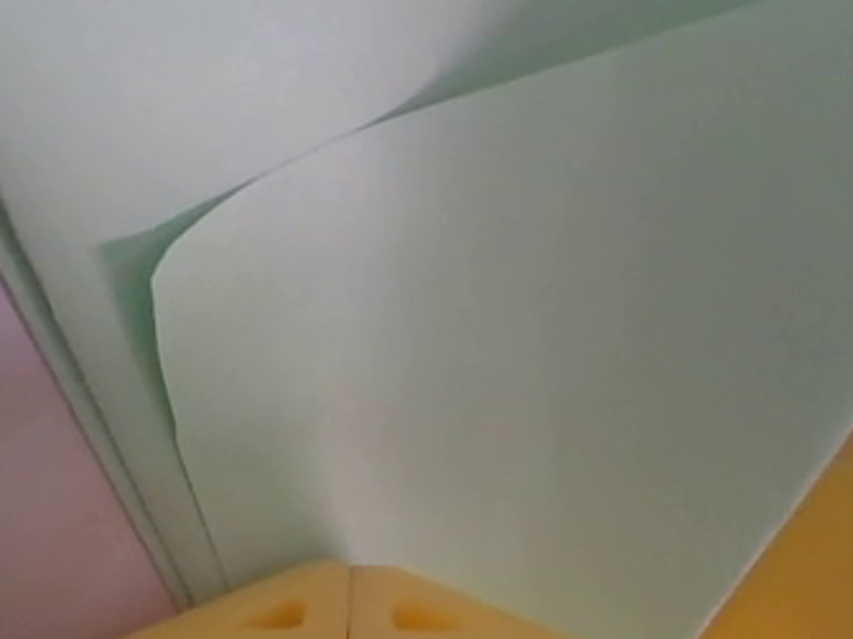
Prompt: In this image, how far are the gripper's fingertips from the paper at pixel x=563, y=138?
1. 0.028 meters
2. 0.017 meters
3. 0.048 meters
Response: 3.

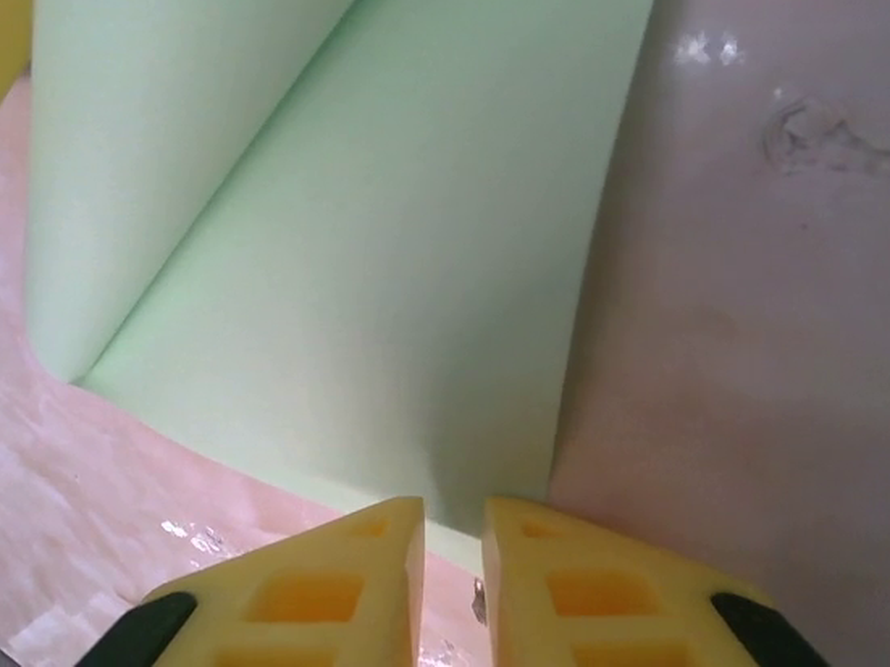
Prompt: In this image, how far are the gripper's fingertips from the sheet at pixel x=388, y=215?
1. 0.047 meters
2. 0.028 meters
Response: 1.

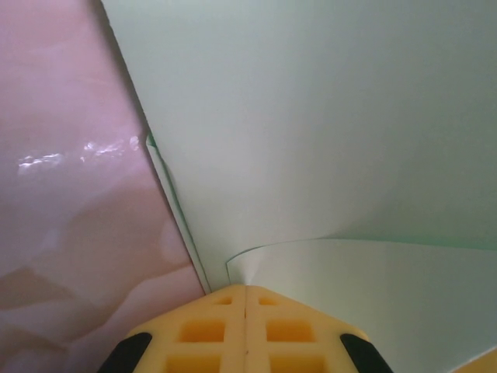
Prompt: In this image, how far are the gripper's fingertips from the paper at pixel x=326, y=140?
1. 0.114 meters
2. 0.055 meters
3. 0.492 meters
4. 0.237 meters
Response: 2.

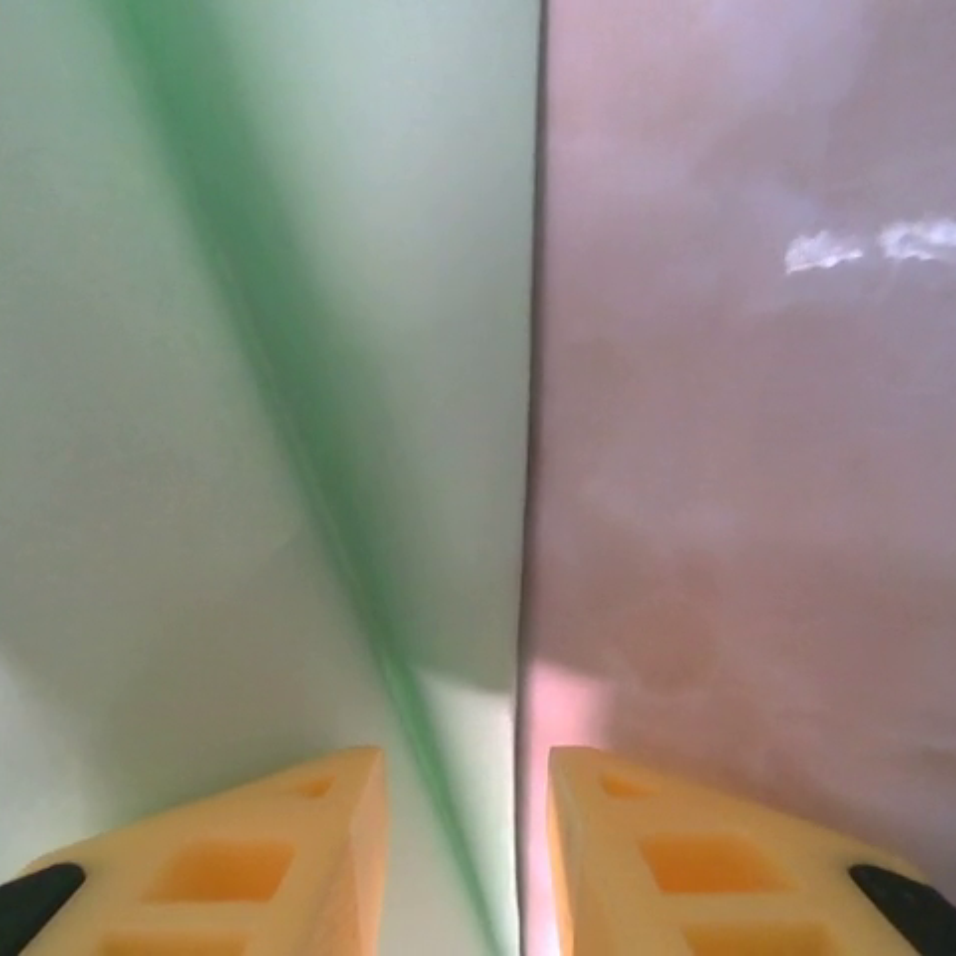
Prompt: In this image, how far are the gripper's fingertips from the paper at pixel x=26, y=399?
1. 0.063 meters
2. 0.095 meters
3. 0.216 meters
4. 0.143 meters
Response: 1.

